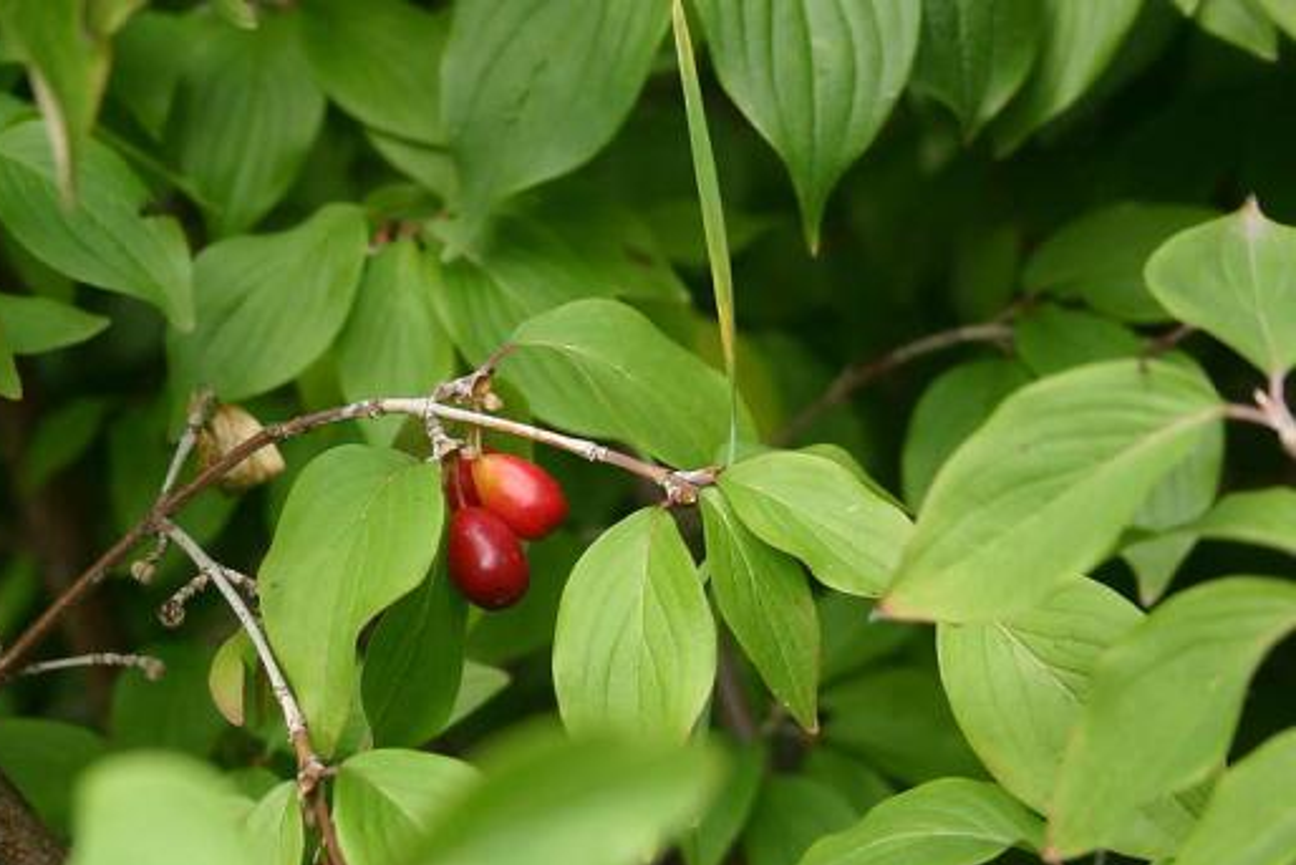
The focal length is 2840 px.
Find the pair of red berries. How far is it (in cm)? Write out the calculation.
Location: (497, 523)
Endpoints: (485, 609), (508, 455)
Size in the image = sqrt((508 - 485)**2 + (609 - 455)**2) = 156 px
True size ~ 2.9 cm
Distance from the camera = focal length * true size / size in the image = 2840 * 2.9 / 156 = 52.8 cm
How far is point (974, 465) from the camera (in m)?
0.458
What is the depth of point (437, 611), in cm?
55.0
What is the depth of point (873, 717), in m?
0.714
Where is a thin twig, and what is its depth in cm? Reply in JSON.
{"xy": [278, 435], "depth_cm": 54.0}
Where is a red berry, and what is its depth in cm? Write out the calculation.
Location: (487, 558)
Endpoints: (465, 508), (508, 603)
Size in the image = sqrt((508 - 465)**2 + (603 - 508)**2) = 104 px
True size ~ 1.9 cm
Distance from the camera = focal length * true size / size in the image = 2840 * 1.9 / 104 = 51.9 cm
